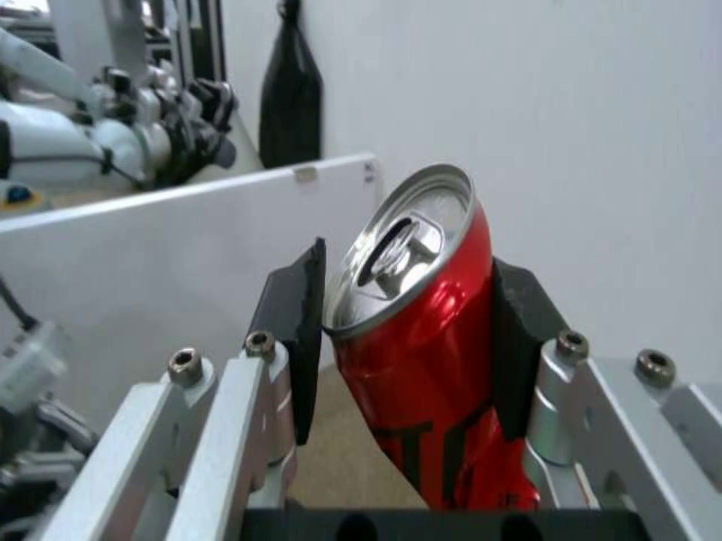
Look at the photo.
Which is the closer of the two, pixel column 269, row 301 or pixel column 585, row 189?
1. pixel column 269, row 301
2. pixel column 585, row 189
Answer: 1
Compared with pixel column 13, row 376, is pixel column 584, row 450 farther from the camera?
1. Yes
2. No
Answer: 2
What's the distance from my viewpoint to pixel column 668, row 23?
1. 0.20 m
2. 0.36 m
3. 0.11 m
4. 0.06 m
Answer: 2
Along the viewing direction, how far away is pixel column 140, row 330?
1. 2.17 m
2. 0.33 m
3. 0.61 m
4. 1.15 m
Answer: 3
